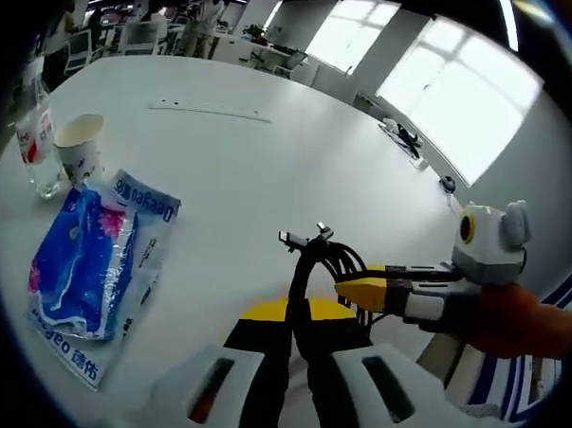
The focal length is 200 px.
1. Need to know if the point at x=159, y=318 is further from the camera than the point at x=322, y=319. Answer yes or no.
yes
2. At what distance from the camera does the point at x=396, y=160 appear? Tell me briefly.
772mm, roughly.
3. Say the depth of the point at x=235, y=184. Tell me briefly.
The point at x=235, y=184 sits about 269mm away.
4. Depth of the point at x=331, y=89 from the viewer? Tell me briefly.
Roughly 1395mm.
